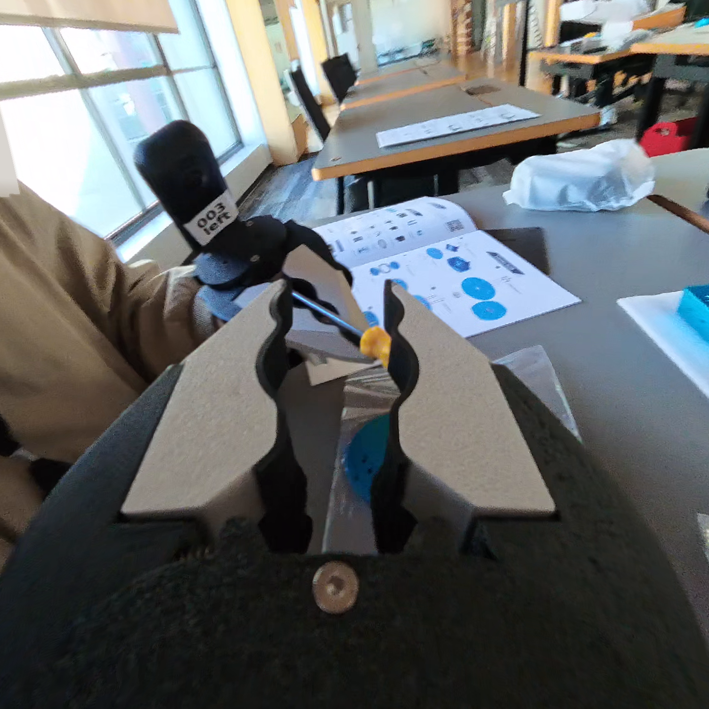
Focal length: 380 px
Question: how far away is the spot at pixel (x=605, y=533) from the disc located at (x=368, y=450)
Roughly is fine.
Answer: 24 cm

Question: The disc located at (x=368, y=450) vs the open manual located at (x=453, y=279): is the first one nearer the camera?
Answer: yes

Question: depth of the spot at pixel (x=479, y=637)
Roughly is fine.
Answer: 5 cm

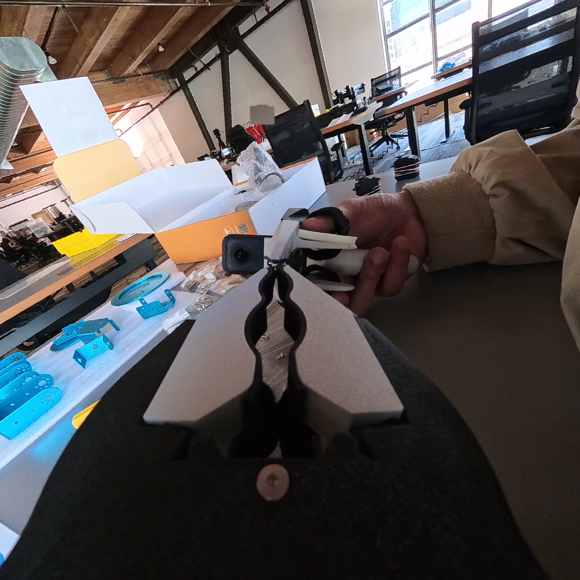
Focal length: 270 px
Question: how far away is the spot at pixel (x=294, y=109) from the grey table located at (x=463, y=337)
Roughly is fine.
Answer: 232 cm

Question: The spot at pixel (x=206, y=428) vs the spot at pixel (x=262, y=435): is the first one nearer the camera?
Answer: yes

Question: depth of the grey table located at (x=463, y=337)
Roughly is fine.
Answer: 22 cm

